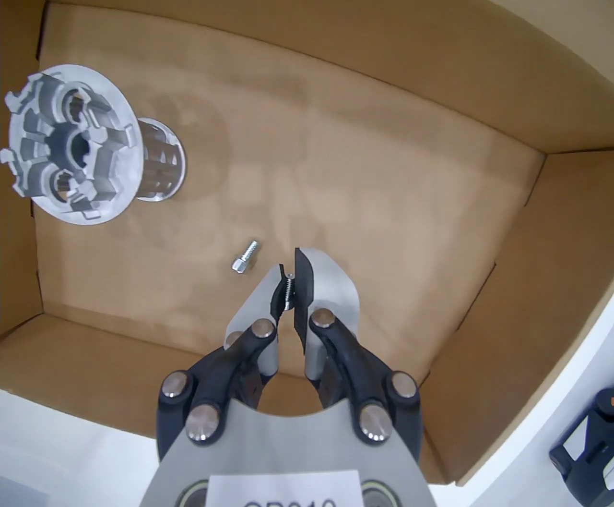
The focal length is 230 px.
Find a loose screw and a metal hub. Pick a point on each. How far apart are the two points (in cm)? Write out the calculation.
Loose screw: at (244, 257), depth ~ 14.7 cm
Metal hub: at (72, 143), depth ~ 8.3 cm
Difference in the image plane ~ 7.1 cm
Depth difference = 14.7 - 8.3 = 6.4 cm
Distance = sqrt(difference in the image plane**2 + depth difference**2) = sqrt(7.1**2 + 6.4**2) = 9.6 cm
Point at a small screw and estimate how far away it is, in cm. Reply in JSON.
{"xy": [288, 295], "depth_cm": 11.1}
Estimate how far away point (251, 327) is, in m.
0.082
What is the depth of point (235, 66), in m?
0.123
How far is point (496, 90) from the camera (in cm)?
9.6
